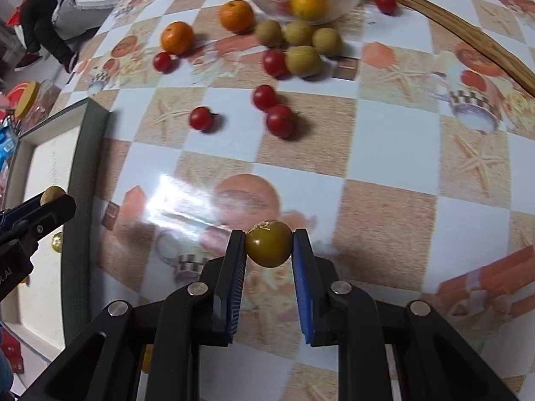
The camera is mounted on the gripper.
[INFO] farther from camera (the curved wooden stick vs the olive-yellow tomato at (270,240)): The curved wooden stick
[INFO] the darker red cherry tomato at (279,116) distance to camera: 17.6 centimetres
[INFO] width of the darker red cherry tomato at (279,116) in scene: 2.0 centimetres
[INFO] the olive-yellow tomato at (270,240)–the darker red cherry tomato at (279,116) distance: 9.6 centimetres
